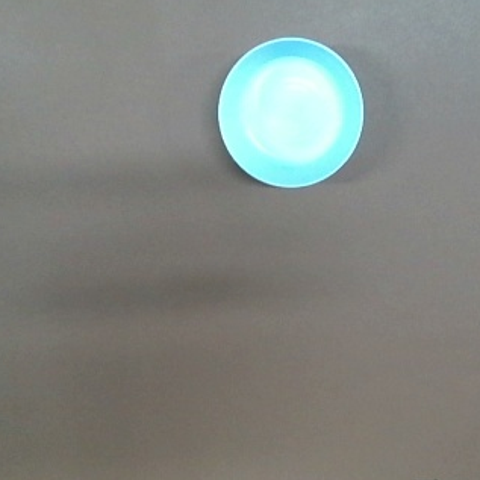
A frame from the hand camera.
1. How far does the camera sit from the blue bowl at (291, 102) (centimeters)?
approx. 50.7 centimeters
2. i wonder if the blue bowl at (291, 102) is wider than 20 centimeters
nope
